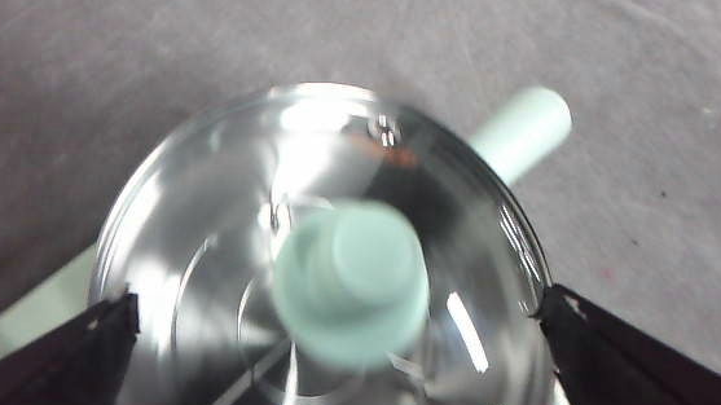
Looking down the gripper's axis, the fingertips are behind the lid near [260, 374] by 3 inches.
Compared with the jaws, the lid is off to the left.
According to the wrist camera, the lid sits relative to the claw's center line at 3 inches down.
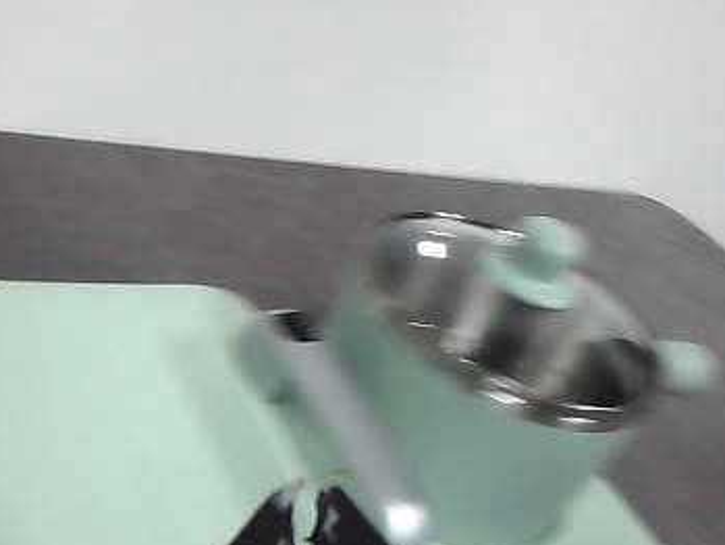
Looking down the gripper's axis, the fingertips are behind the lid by 12 inches.
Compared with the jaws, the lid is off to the right.
